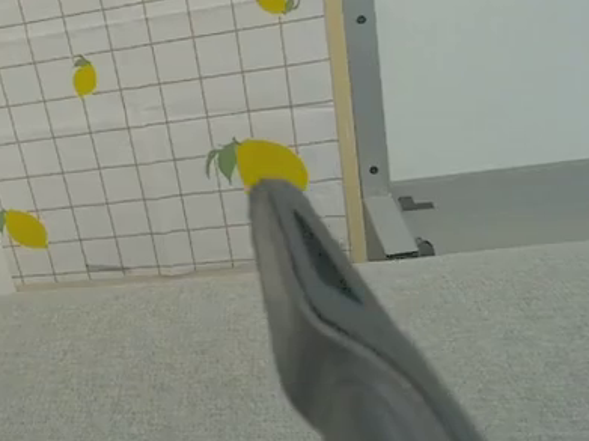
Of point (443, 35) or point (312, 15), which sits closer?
point (312, 15)

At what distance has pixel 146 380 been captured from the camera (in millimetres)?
360

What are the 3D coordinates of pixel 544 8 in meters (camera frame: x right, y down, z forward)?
(0.303, -0.267, 1.022)

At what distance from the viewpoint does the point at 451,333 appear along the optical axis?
383 mm

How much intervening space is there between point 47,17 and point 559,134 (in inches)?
27.13

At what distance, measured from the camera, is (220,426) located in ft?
1.08

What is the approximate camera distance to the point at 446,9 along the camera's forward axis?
1.01 m

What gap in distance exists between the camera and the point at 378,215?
1.04m

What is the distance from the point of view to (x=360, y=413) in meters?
0.08

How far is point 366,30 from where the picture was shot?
3.269ft

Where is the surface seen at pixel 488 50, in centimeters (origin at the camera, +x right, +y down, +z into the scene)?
(24.3, -22.1, 104.4)

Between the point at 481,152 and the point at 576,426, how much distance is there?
819 mm

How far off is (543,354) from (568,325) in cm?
2.7

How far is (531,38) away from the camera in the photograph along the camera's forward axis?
1.04 metres

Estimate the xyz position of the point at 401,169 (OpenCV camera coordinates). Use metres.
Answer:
(0.143, -0.074, 1.122)

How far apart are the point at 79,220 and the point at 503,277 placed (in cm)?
63.4

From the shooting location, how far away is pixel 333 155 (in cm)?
91.0

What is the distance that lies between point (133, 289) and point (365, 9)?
0.65 m

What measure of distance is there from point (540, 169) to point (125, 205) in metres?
0.56
